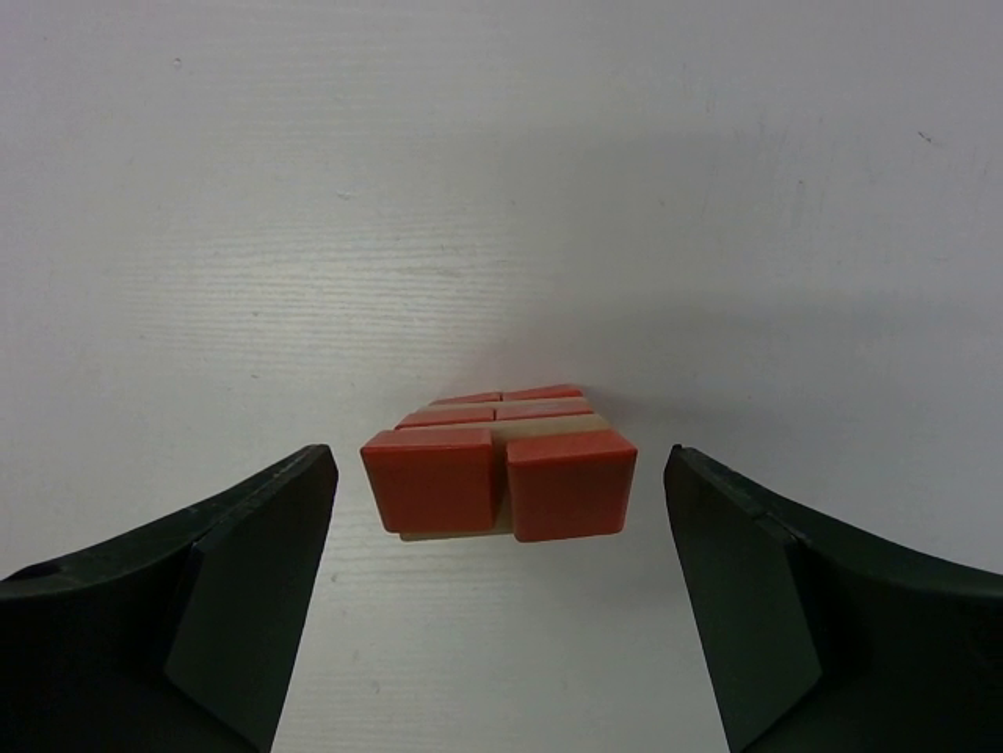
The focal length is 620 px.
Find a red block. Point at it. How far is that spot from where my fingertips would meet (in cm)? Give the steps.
Where the fingertips would meet: pixel (496, 460), depth ≈ 14.9 cm
Red block: pixel (569, 479), depth ≈ 14.3 cm
Ahead = object depth − fingertip depth = 14.3 − 14.9 = -0.6 cm
Right of the fingertips ≈ 1.7 cm
Down from the fingertips ≈ 0.4 cm
Straight-line distance = √(ahead² + right² + down²) = √((-0.6)² + 1.7² + 0.4²) = 1.8 cm
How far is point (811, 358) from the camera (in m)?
0.249
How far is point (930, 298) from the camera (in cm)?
24.7
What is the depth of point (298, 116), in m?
0.244
